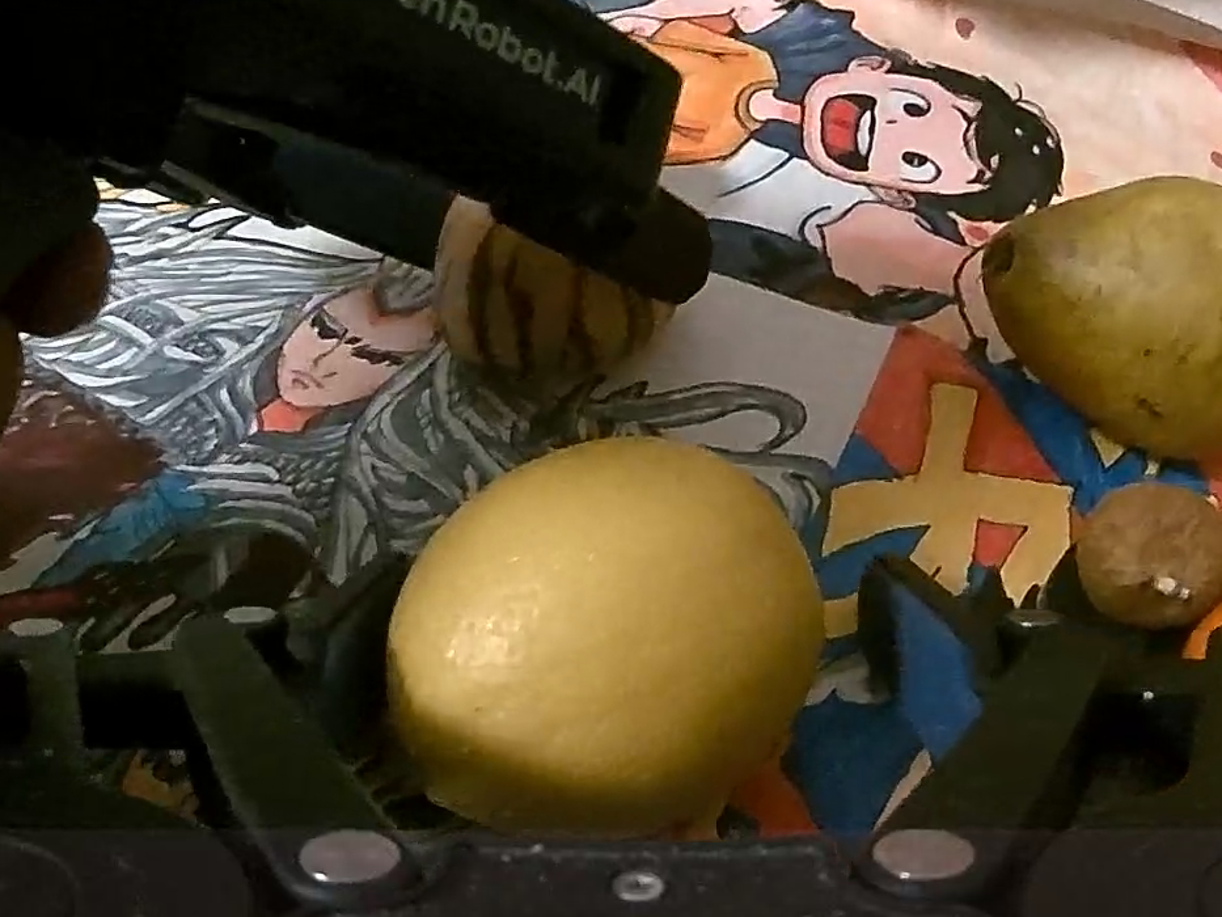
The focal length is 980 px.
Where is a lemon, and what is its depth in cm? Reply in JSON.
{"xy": [609, 633], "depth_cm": 10.4}
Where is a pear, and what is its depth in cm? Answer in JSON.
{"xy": [1162, 301], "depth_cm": 16.0}
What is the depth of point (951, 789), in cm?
6.4
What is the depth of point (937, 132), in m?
0.27
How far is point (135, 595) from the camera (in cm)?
16.0
